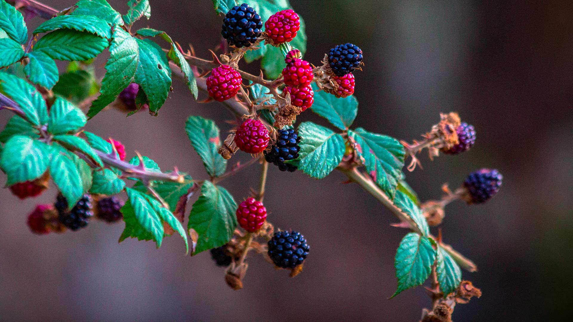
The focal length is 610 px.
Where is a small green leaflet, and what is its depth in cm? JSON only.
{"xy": [77, 24], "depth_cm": 28.8}
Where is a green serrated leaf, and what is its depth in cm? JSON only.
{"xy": [117, 69], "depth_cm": 29.7}
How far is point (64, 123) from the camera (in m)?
0.27
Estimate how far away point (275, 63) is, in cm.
40.8
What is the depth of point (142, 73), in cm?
30.6
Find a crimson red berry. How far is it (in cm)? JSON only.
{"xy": [282, 26], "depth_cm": 30.4}
